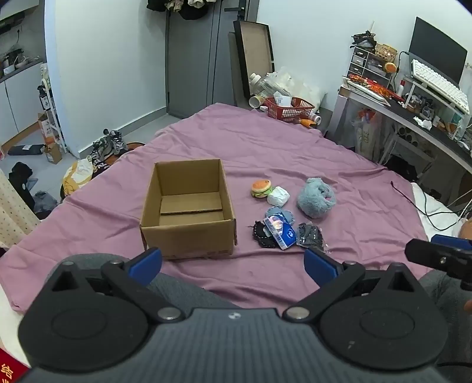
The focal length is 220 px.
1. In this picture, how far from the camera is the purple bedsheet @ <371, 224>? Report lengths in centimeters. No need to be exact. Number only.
47
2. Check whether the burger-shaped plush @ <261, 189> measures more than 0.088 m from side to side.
no
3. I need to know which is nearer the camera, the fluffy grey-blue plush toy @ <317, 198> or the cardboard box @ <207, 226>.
cardboard box
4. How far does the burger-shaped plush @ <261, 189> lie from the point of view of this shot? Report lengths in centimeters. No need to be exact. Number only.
48
